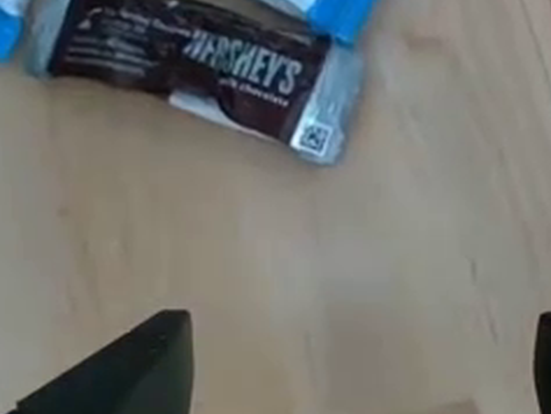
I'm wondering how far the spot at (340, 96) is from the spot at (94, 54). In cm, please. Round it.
Estimated: 6 cm.
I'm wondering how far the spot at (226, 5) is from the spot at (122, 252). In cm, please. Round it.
Estimated: 7 cm.
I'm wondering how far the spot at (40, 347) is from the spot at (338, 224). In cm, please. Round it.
Estimated: 9 cm.
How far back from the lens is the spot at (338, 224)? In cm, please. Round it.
Around 19 cm.
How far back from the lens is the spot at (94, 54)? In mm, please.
About 194 mm from the camera.
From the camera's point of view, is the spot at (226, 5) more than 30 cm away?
no
